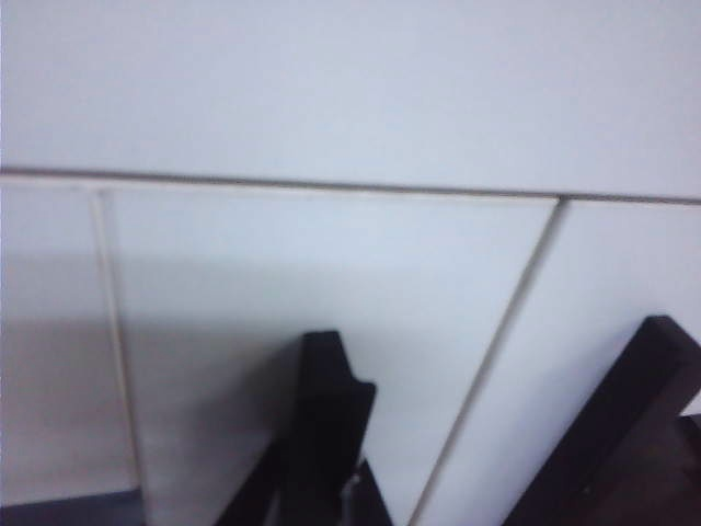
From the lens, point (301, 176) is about 6.4 cm away.
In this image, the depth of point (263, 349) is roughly 7.9 cm.
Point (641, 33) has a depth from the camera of 6.5 cm.
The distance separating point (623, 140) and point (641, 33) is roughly 1.5 cm.
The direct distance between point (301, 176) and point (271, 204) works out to 0.5 cm.
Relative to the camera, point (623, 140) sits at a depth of 7.4 cm.
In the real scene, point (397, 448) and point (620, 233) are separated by 6.0 cm, point to point.
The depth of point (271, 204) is 6.5 cm.
